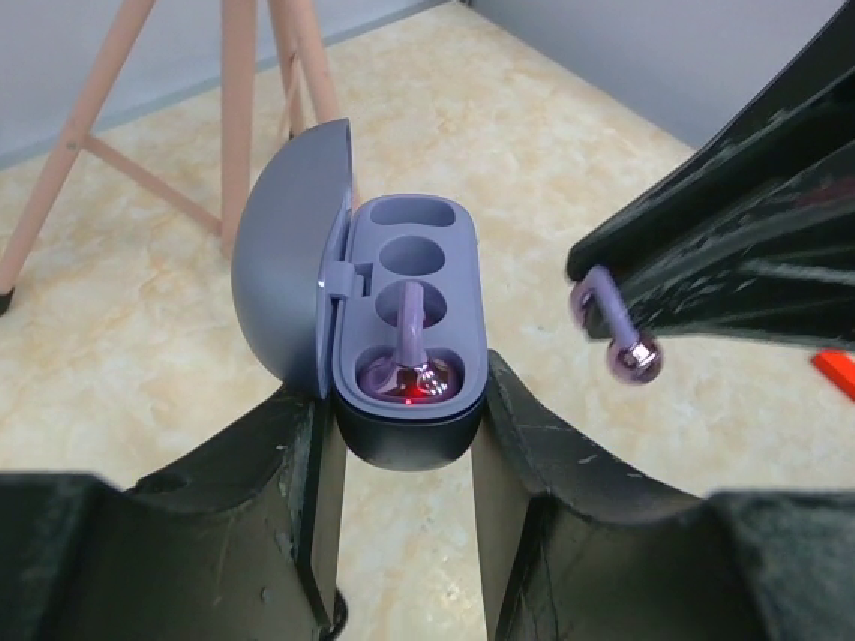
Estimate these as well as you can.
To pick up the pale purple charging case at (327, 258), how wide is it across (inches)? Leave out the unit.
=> 2.1
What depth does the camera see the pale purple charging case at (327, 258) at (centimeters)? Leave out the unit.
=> 10.5
